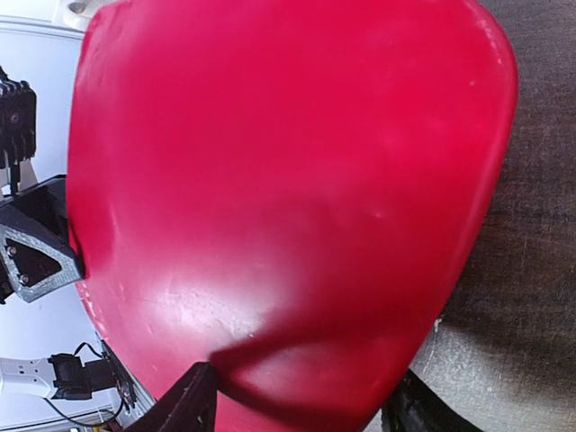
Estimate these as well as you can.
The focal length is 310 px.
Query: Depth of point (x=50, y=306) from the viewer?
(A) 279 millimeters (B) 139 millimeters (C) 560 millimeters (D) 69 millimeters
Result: (C) 560 millimeters
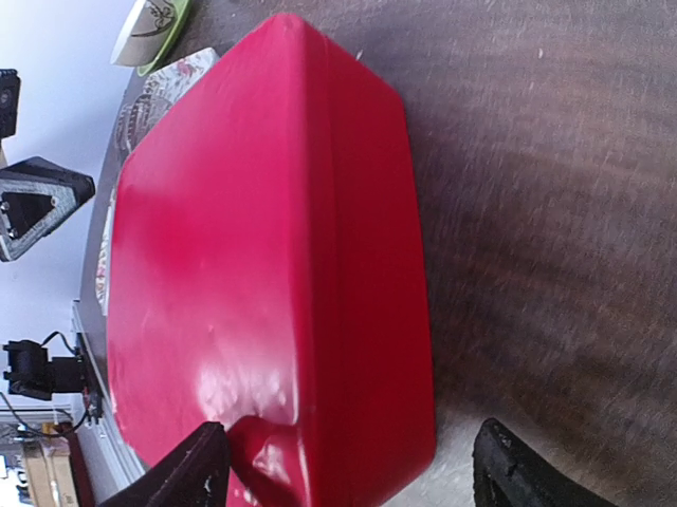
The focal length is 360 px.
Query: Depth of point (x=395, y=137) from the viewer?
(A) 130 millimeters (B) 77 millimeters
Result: (A) 130 millimeters
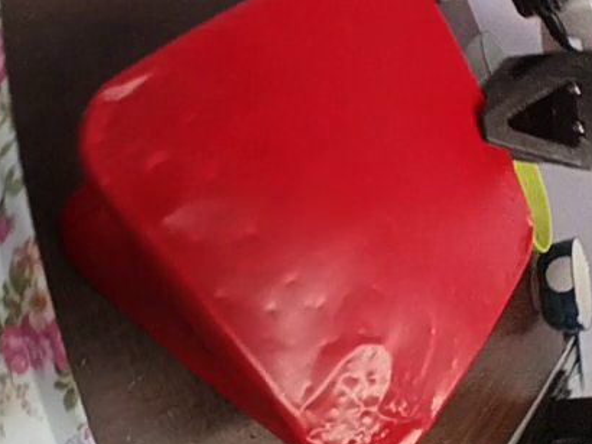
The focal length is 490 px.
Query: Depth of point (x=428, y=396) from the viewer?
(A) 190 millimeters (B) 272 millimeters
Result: (A) 190 millimeters
